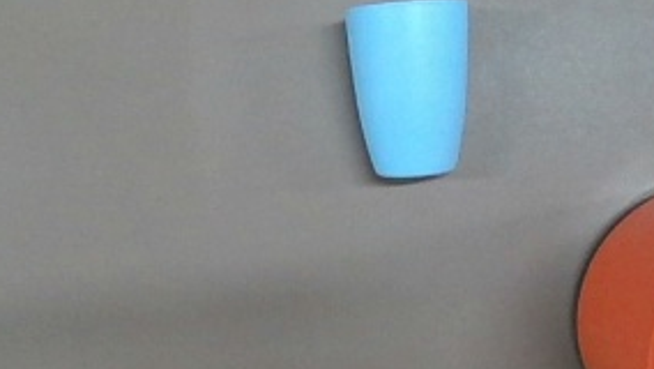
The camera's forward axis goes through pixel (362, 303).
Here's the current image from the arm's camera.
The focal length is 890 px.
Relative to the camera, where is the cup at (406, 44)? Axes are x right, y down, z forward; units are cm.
(2.6, -15.6, 53.8)
